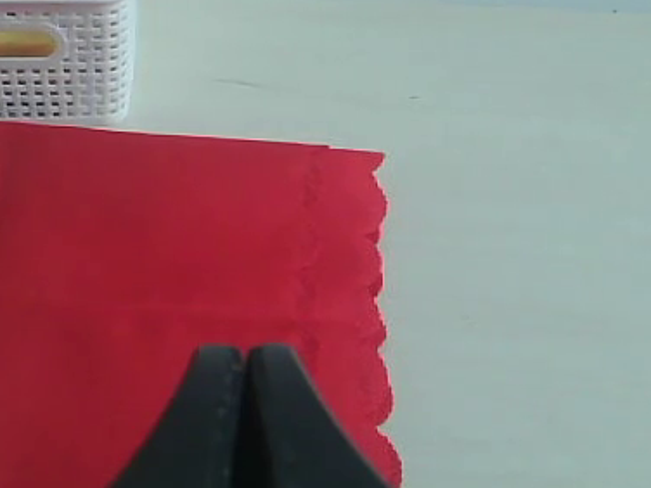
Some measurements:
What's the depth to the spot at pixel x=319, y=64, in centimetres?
Roughly 58.8 cm.

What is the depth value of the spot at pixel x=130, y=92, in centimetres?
Roughly 54.6 cm.

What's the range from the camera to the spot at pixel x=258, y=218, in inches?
Roughly 17.5 in.

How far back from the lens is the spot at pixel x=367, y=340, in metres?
Roughly 0.398 m.

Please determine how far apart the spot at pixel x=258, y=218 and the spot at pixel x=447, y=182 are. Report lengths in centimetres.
Roughly 12.0 cm.

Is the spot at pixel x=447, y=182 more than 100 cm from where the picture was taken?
No.

